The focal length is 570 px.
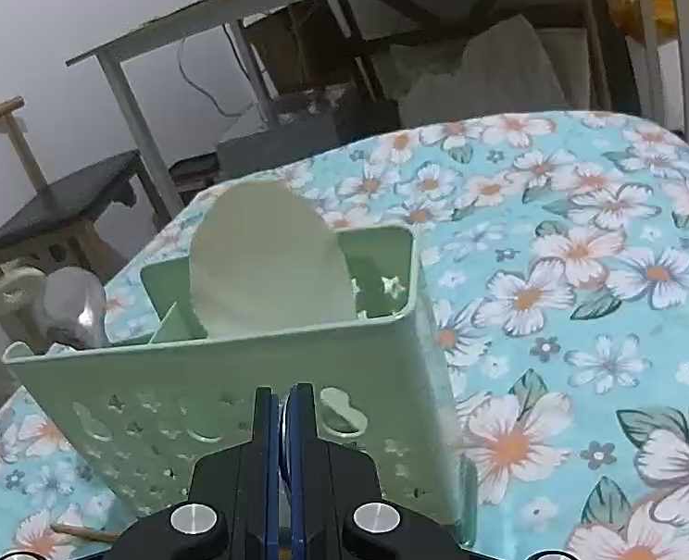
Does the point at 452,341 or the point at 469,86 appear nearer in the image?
the point at 452,341

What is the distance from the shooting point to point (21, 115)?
1.43 m

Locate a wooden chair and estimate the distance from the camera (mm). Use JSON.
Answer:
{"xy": [56, 205], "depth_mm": 1262}

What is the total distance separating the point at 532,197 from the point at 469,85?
0.92m

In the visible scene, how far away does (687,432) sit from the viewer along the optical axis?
23.7 centimetres

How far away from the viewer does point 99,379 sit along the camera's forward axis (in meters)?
0.21

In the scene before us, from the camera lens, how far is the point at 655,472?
0.749ft

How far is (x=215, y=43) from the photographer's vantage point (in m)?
2.07

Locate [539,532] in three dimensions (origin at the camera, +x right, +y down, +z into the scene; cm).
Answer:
(9.0, 11.3, 22.9)

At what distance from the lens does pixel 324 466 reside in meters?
0.10

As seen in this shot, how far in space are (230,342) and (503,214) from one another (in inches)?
12.80

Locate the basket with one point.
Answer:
(241, 400)

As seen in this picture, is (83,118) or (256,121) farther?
(83,118)

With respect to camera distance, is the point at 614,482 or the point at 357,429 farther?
the point at 614,482

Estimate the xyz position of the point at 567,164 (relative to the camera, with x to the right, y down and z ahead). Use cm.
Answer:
(20.5, -10.4, 48.6)

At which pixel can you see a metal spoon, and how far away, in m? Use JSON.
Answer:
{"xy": [74, 307], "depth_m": 0.286}

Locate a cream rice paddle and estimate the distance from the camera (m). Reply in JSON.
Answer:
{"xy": [269, 261], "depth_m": 0.197}

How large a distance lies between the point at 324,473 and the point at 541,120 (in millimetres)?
540

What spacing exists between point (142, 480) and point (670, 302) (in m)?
0.32

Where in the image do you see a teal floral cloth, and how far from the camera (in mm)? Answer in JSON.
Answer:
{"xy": [648, 363], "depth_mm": 280}

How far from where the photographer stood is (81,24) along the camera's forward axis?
161.9cm

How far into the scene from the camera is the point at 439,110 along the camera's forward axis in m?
1.27
